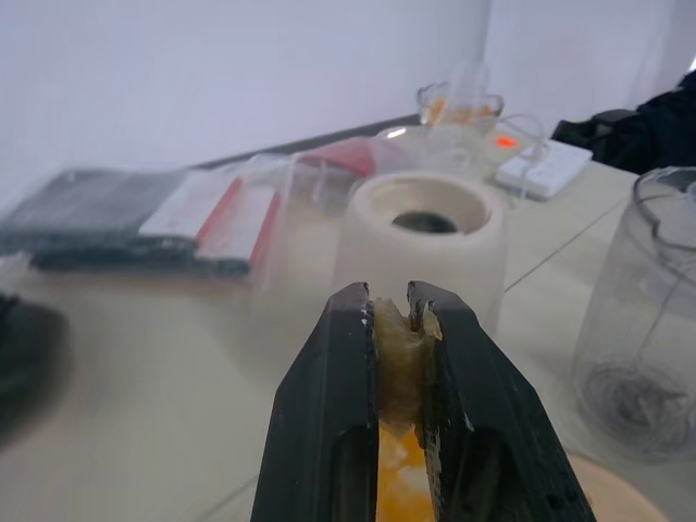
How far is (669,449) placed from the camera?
11.73 inches

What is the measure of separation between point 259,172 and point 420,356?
51.8 centimetres

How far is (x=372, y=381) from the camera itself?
2.46 inches

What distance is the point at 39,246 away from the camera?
0.404 meters

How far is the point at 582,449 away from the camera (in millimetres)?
301

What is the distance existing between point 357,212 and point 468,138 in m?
0.428

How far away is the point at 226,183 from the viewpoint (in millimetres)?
509

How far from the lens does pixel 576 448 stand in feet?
0.991

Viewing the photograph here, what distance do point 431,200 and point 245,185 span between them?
0.934ft

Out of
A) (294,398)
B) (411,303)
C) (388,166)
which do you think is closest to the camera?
(294,398)

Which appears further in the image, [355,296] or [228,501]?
[228,501]

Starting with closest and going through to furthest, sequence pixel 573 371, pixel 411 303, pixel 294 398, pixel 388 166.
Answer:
pixel 294 398 < pixel 411 303 < pixel 573 371 < pixel 388 166

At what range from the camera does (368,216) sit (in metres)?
0.278

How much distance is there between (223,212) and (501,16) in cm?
89.5

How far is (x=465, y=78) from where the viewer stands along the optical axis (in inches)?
23.53

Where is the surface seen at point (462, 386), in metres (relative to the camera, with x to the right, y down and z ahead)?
(0.017, 0.018, 0.062)

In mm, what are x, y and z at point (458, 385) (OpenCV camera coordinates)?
(17, 18, 63)

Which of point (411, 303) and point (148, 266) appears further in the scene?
point (148, 266)

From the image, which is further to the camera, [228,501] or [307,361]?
[228,501]

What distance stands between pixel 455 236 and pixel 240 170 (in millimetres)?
376

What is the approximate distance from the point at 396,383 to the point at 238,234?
1.269 ft

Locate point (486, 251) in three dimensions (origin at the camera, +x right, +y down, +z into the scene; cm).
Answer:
(9.0, -0.7, 27.1)

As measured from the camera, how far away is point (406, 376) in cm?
7.6
